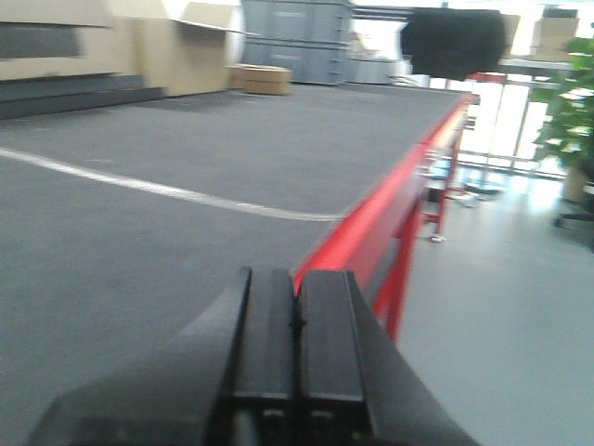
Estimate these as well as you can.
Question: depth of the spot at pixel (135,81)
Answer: 150 cm

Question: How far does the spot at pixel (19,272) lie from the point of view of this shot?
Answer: 38 cm

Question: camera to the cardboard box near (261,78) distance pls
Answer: 195 cm

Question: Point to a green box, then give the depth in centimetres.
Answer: No green box in view, so I can't say.

